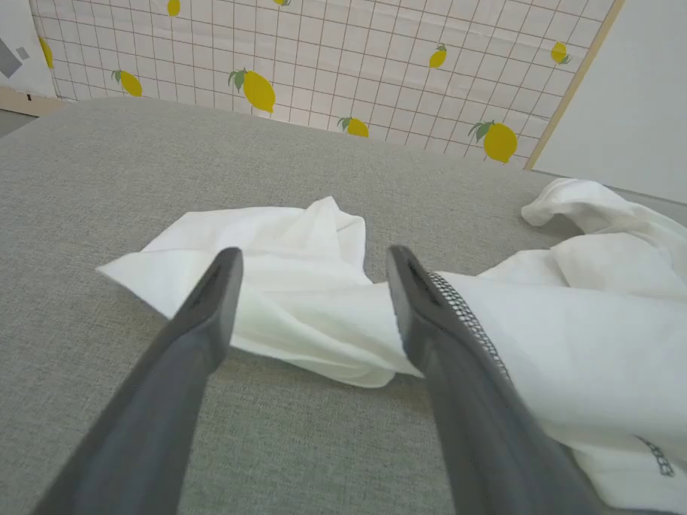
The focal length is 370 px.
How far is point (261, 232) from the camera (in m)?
0.210
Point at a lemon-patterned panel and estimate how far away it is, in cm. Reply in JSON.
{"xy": [270, 50], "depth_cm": 82.8}
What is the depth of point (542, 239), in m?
0.276
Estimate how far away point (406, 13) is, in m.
0.737
